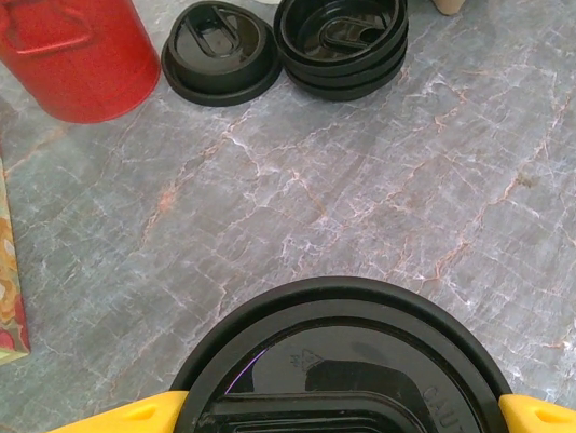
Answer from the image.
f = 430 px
As a diptych made by cutting this image in two, which panel omits the red cup, right or left? Answer: right
If the robot visits the red cup first and then the round black lid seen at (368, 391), which way does it travel between them, left or right? Answer: right
Suppose a person claims the round black lid is closer to the lens than the red cup. Is that person wrong or right? Answer: right
Would a camera move just long enough to touch the red cup be too short to touch the round black lid? Answer: no
